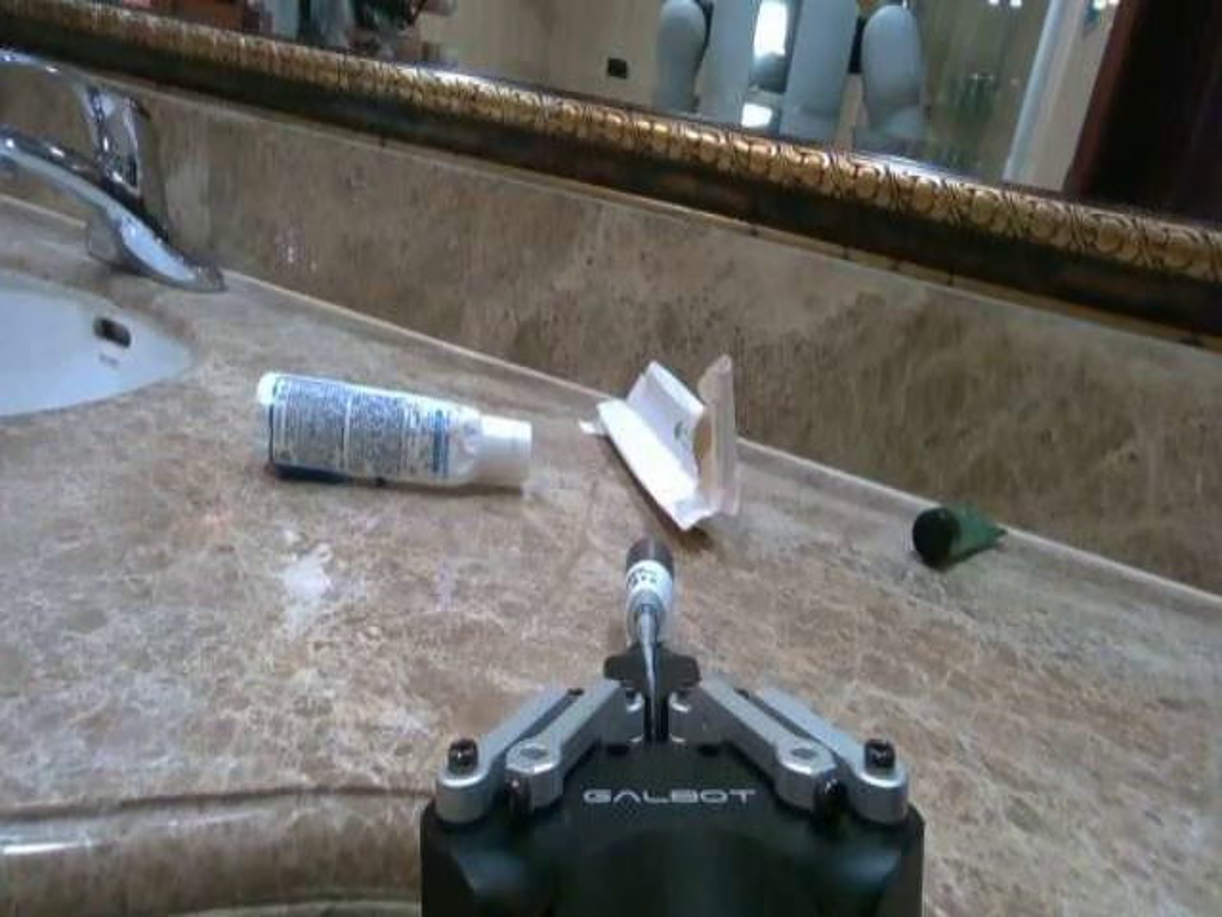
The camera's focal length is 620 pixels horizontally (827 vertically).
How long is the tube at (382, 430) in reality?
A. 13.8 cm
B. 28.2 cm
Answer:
A
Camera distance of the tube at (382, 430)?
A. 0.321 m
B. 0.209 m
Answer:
A
